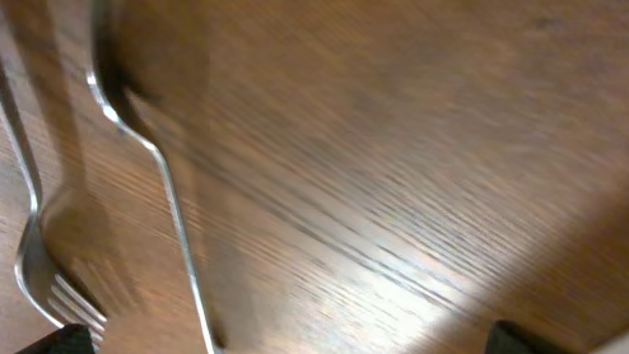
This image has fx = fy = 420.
> 79 mm — is the spot at (489, 124) closer than that to the camera?
(A) No
(B) Yes
A
> Depth estimate for the spot at (492, 42), please.
(A) 133 mm
(B) 67 mm
A
> Range to the spot at (79, 315)?
(A) 398 mm
(B) 182 mm
(C) 83 mm
B
> distance from camera to the spot at (245, 218)?
(A) 80 mm
(B) 331 mm
(C) 674 mm
(D) 163 mm
D
> So how far away from us is the spot at (508, 143) in this picture?
(A) 150 mm
(B) 90 mm
(C) 249 mm
A
> Is the spot at (21, 187) out past 400 mm from the camera?
(A) Yes
(B) No
B
> Find the distance between the spot at (47, 250) and the camera.
(A) 310 mm
(B) 91 mm
(C) 168 mm
C
